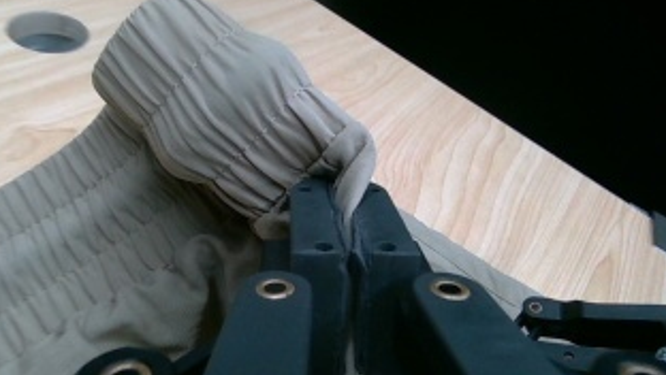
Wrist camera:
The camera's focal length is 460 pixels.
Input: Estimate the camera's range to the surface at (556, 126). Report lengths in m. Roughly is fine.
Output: 0.63 metres
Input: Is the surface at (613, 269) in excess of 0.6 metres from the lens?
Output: no
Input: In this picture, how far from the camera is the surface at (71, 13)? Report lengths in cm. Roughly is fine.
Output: 31 centimetres
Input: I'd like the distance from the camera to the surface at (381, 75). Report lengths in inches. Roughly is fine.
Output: 16 inches
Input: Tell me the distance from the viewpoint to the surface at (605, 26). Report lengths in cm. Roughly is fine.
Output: 56 centimetres
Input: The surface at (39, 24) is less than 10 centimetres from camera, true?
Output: no
